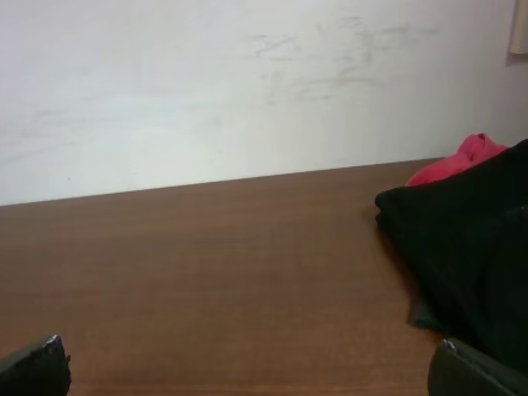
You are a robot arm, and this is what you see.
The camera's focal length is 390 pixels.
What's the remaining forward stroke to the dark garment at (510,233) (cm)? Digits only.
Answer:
24.9
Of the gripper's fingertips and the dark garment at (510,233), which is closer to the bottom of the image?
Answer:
the gripper's fingertips
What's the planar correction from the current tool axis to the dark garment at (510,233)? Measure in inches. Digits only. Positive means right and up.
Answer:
9.6, -3.7
